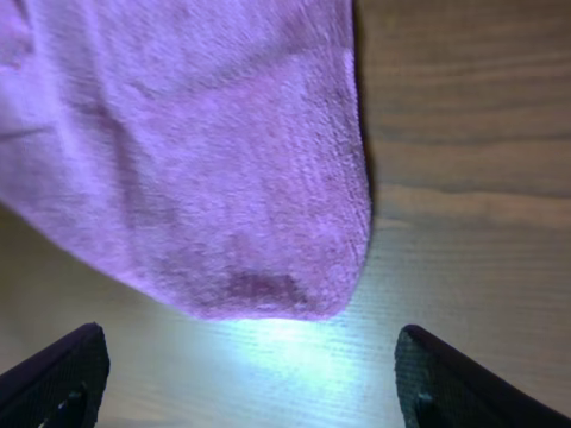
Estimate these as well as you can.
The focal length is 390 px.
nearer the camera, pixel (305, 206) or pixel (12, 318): pixel (305, 206)
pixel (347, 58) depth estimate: 8 in
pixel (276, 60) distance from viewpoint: 8 in
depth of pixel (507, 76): 8 in
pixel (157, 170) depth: 10 in
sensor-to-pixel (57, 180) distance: 10 in
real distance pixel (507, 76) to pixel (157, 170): 8 in
